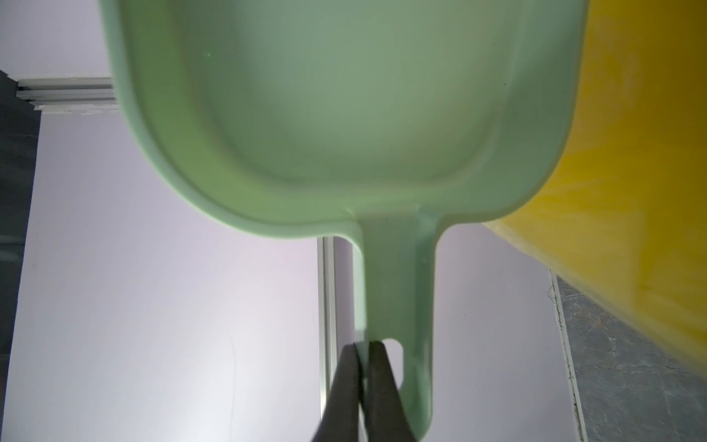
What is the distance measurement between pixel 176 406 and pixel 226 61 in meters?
0.563

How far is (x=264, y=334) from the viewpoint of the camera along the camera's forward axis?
44.8 centimetres

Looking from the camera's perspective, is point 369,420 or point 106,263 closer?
point 369,420

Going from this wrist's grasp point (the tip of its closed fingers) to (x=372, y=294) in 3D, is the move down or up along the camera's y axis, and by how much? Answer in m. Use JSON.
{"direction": "up", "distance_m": 0.026}

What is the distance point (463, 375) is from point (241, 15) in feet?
1.784

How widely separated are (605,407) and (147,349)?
71.6 cm

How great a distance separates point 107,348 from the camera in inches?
17.11

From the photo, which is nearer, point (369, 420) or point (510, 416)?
point (369, 420)

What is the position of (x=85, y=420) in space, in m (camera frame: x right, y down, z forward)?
(-0.457, 0.318, 0.417)

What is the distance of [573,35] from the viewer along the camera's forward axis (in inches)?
3.59

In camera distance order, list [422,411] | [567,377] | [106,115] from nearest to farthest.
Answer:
1. [422,411]
2. [567,377]
3. [106,115]

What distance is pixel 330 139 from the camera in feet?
0.307

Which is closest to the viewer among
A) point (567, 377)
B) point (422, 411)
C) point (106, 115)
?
point (422, 411)

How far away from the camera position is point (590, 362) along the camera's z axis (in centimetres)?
35.8

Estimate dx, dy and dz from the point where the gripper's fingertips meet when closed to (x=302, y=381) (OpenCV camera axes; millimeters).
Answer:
(-97, 217, 343)

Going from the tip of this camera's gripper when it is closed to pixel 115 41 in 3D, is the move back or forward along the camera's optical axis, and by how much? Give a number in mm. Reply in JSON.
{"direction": "back", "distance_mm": 41}

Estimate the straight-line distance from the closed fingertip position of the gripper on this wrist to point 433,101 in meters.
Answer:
0.101

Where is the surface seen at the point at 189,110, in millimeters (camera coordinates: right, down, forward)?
(-49, -29, 72)

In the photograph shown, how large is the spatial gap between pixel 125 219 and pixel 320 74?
0.574m

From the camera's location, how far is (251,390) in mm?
434

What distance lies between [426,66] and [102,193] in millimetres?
636

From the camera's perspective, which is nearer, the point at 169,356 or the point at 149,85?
the point at 149,85

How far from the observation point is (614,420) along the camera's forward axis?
32.9 centimetres

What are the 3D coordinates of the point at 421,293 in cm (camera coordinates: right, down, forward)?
(2.3, 2.5, 8.8)

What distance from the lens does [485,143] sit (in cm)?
11.3

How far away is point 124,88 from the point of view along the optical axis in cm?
5.4

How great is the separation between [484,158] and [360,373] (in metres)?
0.097
